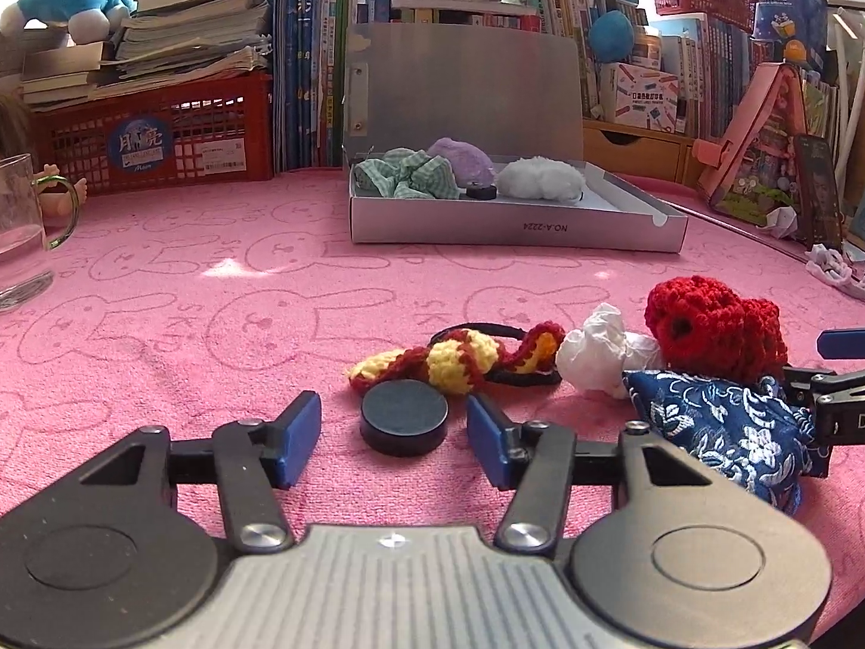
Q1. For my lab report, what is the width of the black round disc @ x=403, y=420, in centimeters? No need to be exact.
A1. 3 centimeters.

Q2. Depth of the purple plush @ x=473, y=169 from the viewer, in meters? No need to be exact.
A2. 0.42 meters.

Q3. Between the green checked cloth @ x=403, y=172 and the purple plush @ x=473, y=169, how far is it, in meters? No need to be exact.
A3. 0.07 meters.

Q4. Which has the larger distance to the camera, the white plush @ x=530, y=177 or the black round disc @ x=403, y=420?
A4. The white plush.

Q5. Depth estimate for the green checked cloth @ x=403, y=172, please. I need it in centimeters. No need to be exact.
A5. 42 centimeters.

